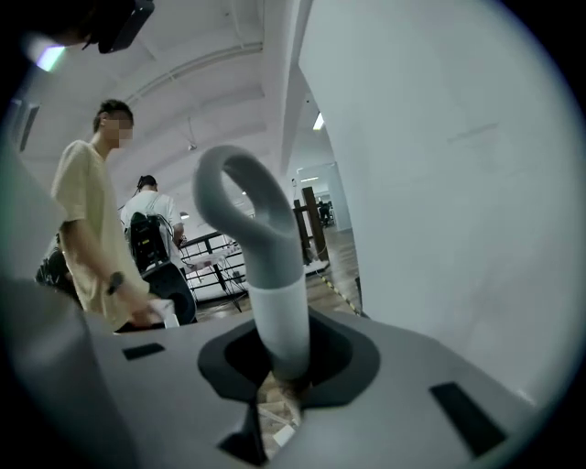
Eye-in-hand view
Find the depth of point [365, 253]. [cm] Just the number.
76.6
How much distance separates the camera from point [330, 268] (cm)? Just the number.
203.5
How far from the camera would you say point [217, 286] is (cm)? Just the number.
207.9
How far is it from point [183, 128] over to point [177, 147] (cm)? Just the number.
82.9
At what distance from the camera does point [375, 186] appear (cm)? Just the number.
54.2
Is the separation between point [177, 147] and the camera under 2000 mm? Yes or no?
No.
